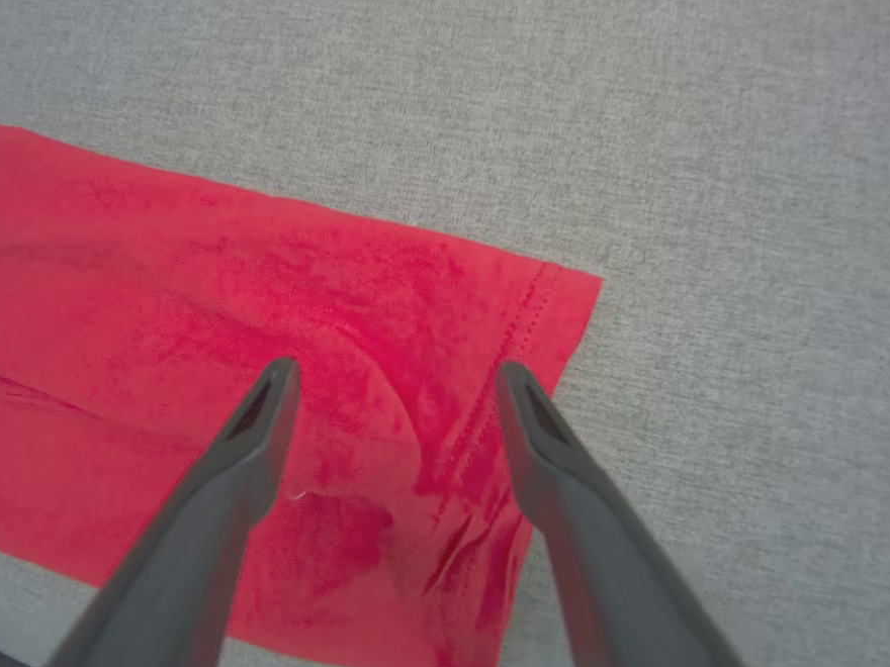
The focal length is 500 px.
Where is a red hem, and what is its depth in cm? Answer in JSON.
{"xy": [459, 370], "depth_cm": 14.8}
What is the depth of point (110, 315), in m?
0.173
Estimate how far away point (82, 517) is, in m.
0.171
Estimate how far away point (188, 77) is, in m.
0.183
